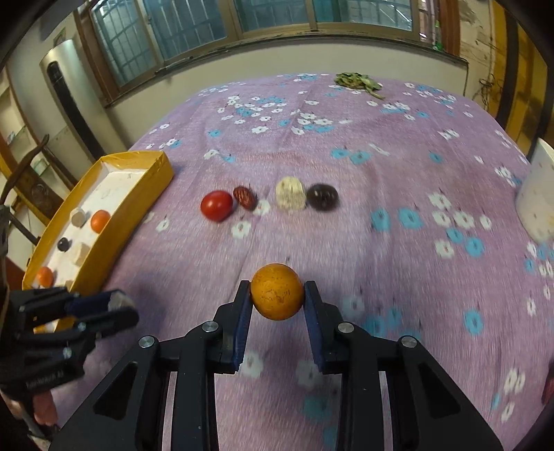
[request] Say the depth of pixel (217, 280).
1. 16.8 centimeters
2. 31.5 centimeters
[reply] 1
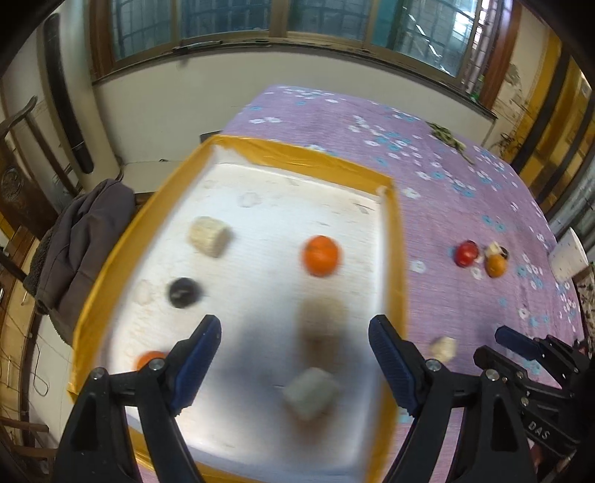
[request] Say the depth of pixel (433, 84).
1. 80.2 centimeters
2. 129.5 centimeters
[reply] 1
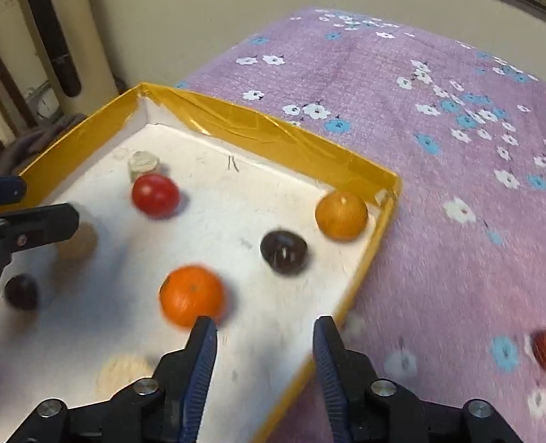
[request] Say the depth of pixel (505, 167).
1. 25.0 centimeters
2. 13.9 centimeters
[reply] 1
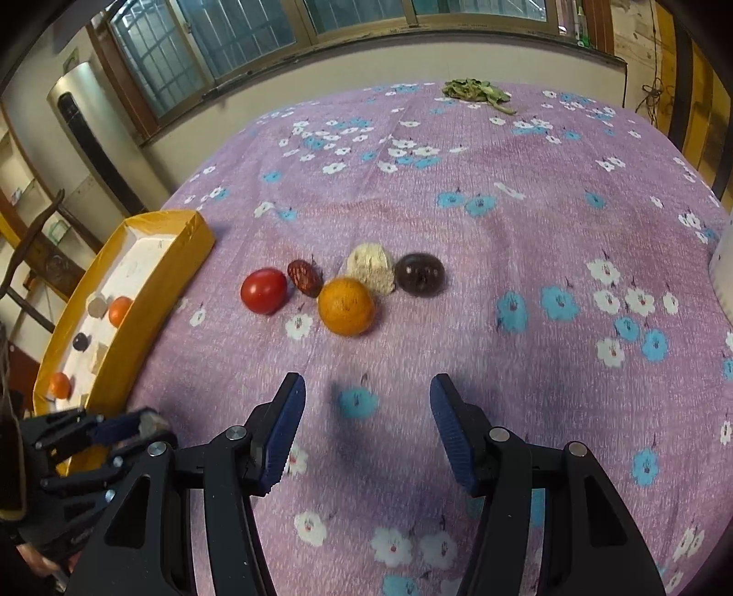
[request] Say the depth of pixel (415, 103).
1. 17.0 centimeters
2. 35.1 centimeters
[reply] 2
